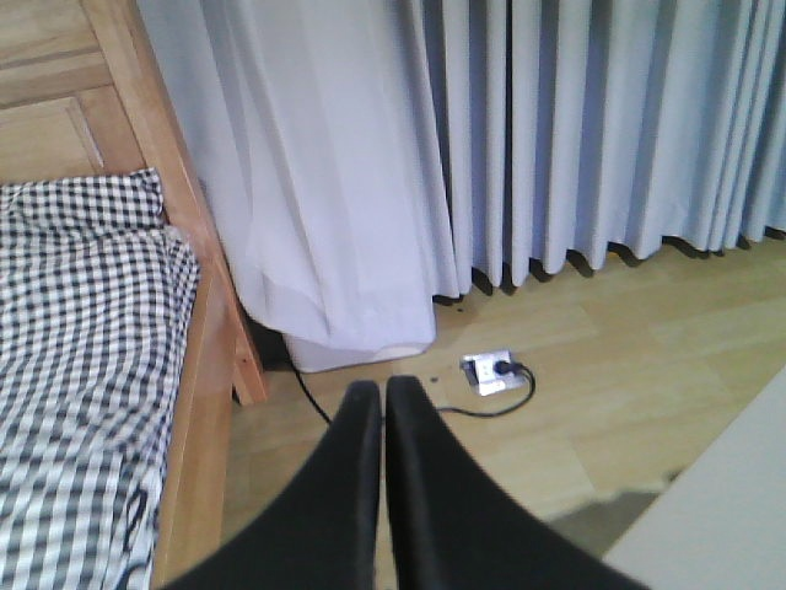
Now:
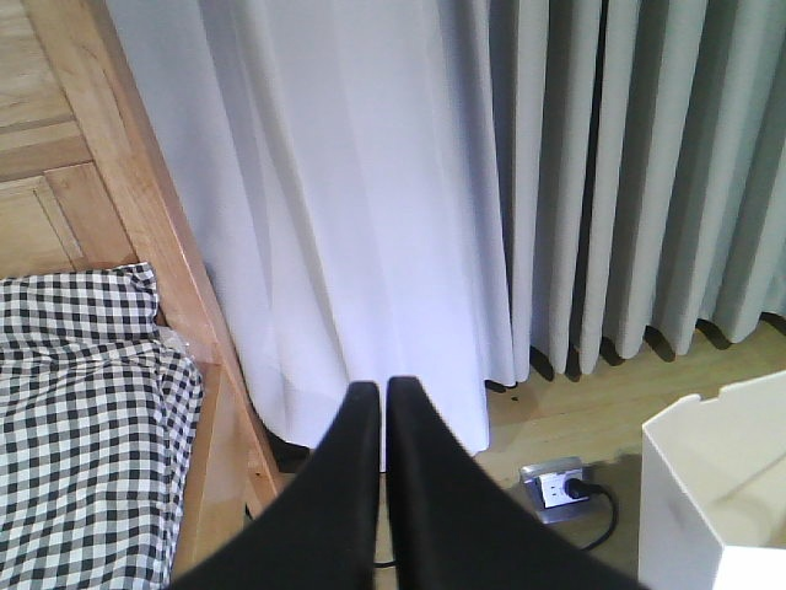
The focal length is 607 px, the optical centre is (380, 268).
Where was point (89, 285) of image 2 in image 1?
[108, 186]
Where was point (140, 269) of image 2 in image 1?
[148, 174]
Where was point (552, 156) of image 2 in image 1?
[479, 98]
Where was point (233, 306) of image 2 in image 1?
[221, 215]
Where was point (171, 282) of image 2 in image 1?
[172, 185]
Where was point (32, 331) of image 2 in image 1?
[66, 218]
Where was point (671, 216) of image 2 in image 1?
[582, 152]
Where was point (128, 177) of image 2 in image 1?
[140, 97]
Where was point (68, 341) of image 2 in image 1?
[93, 227]
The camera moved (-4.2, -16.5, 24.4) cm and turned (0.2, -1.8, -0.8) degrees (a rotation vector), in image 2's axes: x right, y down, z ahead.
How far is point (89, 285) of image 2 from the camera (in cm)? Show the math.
Same point in image 1: (108, 186)
Lens distortion: small
Without the rotation = (108, 186) rotated by (-0.2, 1.8, 0.8) degrees = (132, 186)
Disparity in y = 186 - 285 = -99 px
Pixels from centre = 186 - 268 = -82 px
Depth = (focal length * move down - pixels from centre * move ahead) / disparity = (607 * (-16.5) - (-82) * 24.4) / (-99) = (-10015.5 - (-2000.8)) / (-99) = -8014.7 / (-99) = 81.0 cm
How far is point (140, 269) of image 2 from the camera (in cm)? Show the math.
Same point in image 1: (148, 174)
Lens distortion: small
Without the rotation = (148, 174) rotated by (-0.2, 1.8, 0.8) degrees = (171, 174)
Disparity in y = 174 - 269 = -95 px
Pixels from centre = 174 - 268 = -94 px
Depth = (focal length * move down - pixels from centre * move ahead) / disparity = (607 * (-16.5) - (-94) * 24.4) / (-95) = (-10015.5 - (-2293.6)) / (-95) = -7721.9 / (-95) = 81.3 cm
